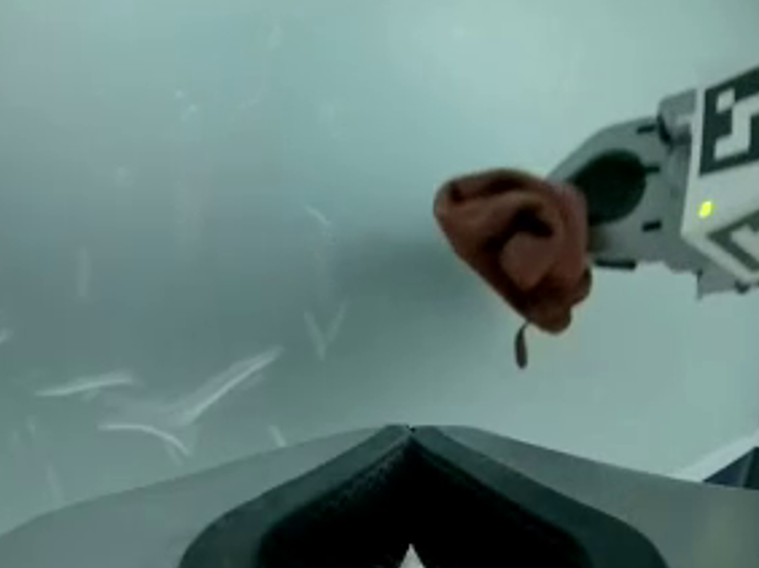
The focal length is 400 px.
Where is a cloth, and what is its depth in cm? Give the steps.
Pixel: (518, 230)
Edge pixels: (484, 278), (571, 186)
Size in pixels = √((571 - 484)² + (278 - 186)²) = 127 px
Physical size ≈ 7.6 cm
Depth = focal length · physical size / size in pixels = 400 · 7.6 / 127 = 23.9 cm
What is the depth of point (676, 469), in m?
0.514
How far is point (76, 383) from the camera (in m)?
0.209
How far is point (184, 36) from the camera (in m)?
0.230
